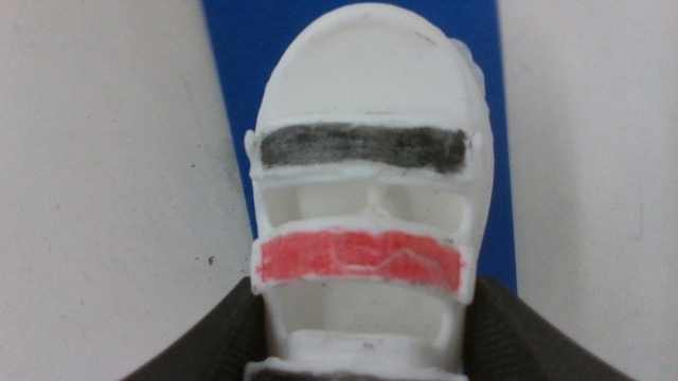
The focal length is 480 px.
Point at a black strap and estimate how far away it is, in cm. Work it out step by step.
Pixel: (363, 147)
Edge pixels: (261, 144), (465, 150)
Span in the image = √((465 - 261)² + (150 - 144)²) = 204 px
Real span ≈ 4.2 cm
Depth = focal length · real span / span in the image = 480 · 4.2 / 204 = 9.9 cm
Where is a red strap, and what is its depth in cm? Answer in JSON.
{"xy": [360, 257], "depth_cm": 8.9}
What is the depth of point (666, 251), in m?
0.200
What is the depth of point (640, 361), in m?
0.210
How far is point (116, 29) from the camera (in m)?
0.153
